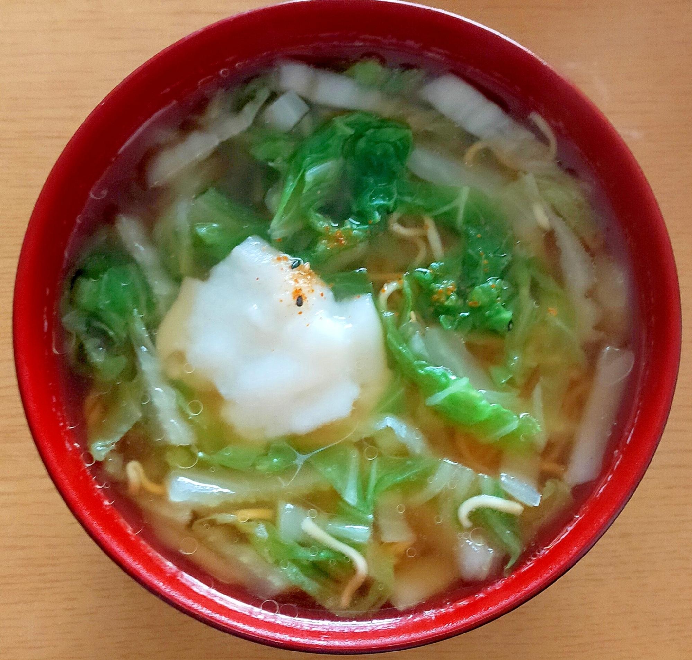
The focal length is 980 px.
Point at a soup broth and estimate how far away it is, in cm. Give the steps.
Pixel: (351, 337)
Opposite edges: (60, 312), (629, 358)
Size in pixels = √((629 − 60)² + (358 − 312)²) = 571 px
Physical size ≈ 13.2 cm
Depth = focal length × physical size ÷ size in pixels = 980 × 13.2 ÷ 571 = 22.7 cm
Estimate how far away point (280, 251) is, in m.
0.225
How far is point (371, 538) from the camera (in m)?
0.224
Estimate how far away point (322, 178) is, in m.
0.226
